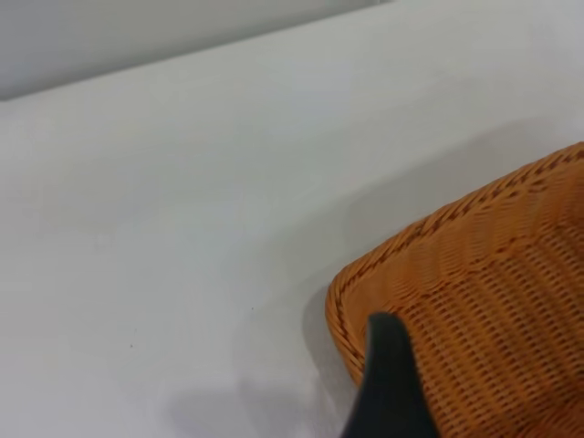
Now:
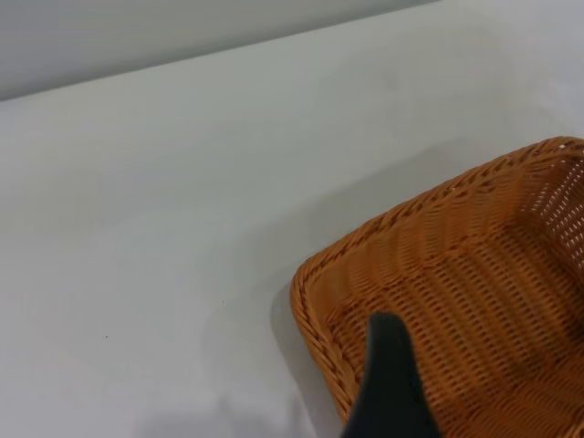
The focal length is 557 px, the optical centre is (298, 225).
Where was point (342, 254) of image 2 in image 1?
[381, 261]
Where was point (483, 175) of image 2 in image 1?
[536, 173]
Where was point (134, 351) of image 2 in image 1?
[161, 361]
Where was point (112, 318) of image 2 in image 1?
[138, 325]
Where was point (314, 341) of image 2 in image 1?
[353, 359]
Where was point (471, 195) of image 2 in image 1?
[522, 195]
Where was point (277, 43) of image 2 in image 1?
[308, 29]
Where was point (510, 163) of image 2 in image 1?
[567, 159]
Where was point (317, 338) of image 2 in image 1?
[355, 355]
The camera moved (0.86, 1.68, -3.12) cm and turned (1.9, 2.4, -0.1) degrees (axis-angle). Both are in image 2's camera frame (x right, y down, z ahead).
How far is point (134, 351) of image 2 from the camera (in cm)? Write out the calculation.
Same point in image 1: (161, 361)
Lens distortion: small
Corrected for the turn = (161, 361) rotated by (-1.9, -2.4, 0.1) degrees = (134, 382)
Parallax in y = 382 - 351 = 31 px
Pixels from centre = 382 - 225 = 157 px
Depth = (focal length × move down - pixels from centre × move ahead) / parallax = (557 × 1.68 - 157 × (-3.12)) / 31 = (935.76 - (-489.84)) / 31 = 1425.6 / 31 = 46.0 cm
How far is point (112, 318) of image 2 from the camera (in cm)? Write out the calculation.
Same point in image 1: (138, 325)
Lens distortion: small
Corrected for the turn = (138, 325) rotated by (-1.9, -2.4, 0.1) degrees = (111, 345)
Parallax in y = 345 - 318 = 27 px
Pixels from centre = 345 - 225 = 120 px
Depth = (focal length × move down - pixels from centre × move ahead) / parallax = (557 × 1.68 - 120 × (-3.12)) / 27 = (935.76 - (-374.4)) / 27 = 1310.16 / 27 = 48.5 cm
